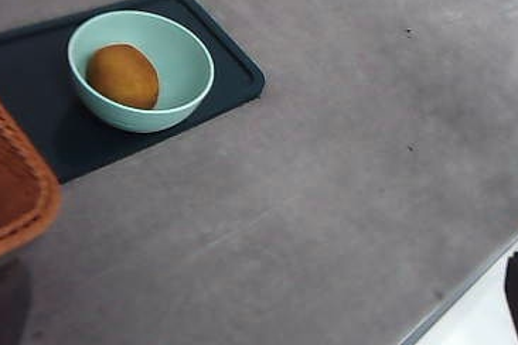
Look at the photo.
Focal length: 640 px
(1) Dragging the dark tray at column 77, row 143 to the right in the image: toward the centre or away from the centre?
Solution: Toward the centre
(2) If the dark tray at column 77, row 143 must leave the photo by the nearest side, which way does it travel, right or left?
Solution: Left
